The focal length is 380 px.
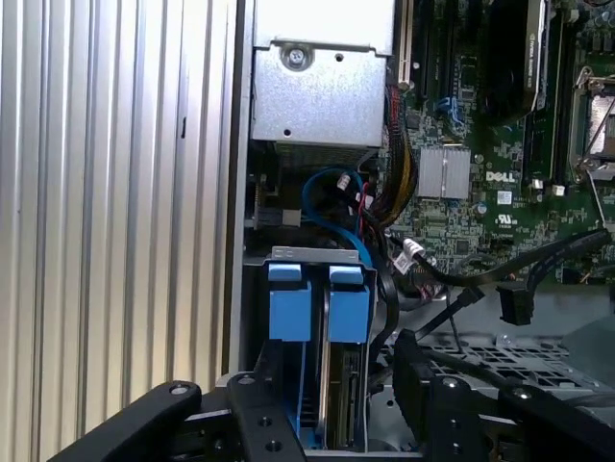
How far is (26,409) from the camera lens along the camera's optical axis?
1.099 feet

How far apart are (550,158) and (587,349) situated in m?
0.151

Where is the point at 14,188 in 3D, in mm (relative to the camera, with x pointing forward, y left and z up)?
(328, 256, 41)

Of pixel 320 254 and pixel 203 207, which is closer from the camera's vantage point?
pixel 320 254

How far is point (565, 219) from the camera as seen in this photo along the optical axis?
33.7cm

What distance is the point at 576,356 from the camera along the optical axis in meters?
0.298

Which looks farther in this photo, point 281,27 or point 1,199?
point 1,199

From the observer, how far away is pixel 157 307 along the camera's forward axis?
34.1 centimetres

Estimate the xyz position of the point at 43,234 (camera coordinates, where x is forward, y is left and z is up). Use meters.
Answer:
(0.331, 0.233, 0.001)

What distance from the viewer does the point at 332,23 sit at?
176 mm

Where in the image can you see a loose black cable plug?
(515,303)

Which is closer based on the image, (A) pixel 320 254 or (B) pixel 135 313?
(A) pixel 320 254

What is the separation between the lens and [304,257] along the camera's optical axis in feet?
0.626

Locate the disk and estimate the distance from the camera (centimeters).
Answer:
[339,380], 20.0 centimeters

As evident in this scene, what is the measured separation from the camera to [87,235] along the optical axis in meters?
0.333

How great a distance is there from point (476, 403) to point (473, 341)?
0.906 ft

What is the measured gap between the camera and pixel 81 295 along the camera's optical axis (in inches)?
13.20

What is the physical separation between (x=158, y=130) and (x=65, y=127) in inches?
3.11

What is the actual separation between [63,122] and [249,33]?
0.800ft
